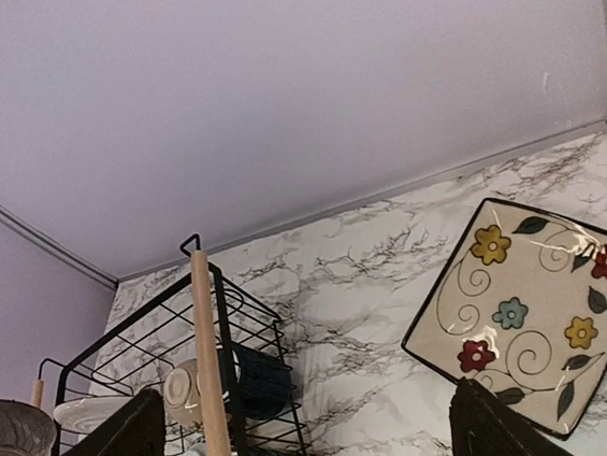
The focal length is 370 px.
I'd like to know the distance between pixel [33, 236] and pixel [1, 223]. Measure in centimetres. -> 9.7 centimetres
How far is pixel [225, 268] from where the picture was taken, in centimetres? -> 67.4 centimetres
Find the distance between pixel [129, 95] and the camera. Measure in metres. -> 0.440 metres
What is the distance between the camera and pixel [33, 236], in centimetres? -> 78.4 centimetres
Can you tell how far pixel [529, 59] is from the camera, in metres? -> 0.346 metres
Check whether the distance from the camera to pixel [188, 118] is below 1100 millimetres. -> Yes
